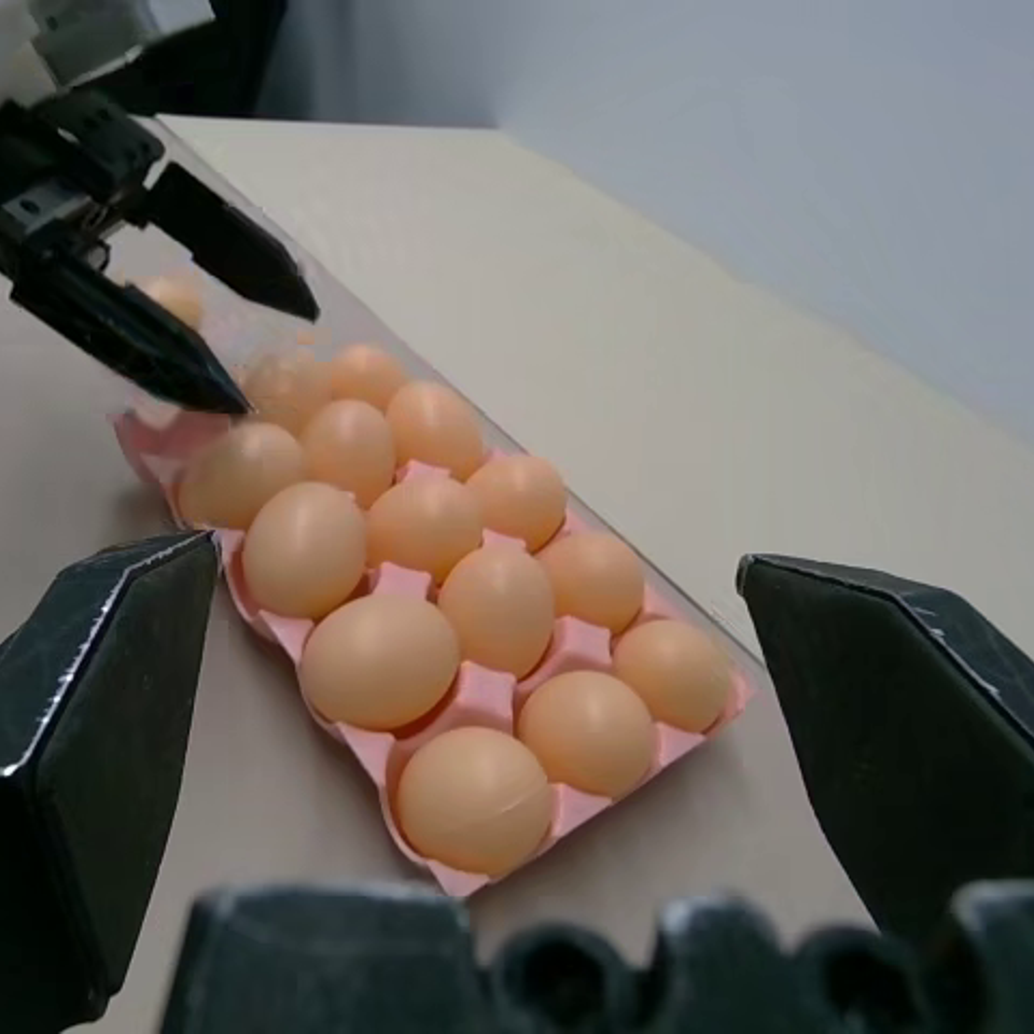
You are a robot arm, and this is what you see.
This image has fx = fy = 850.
Along the viewing direction, how far away is the egg at pixel (474, 802), in millimeters? No need to be exact. Answer: 219 millimeters
Give your best guess for how wide the egg at pixel (474, 802) is. In millimeters, please. No need to be exact. Answer: 41 millimeters
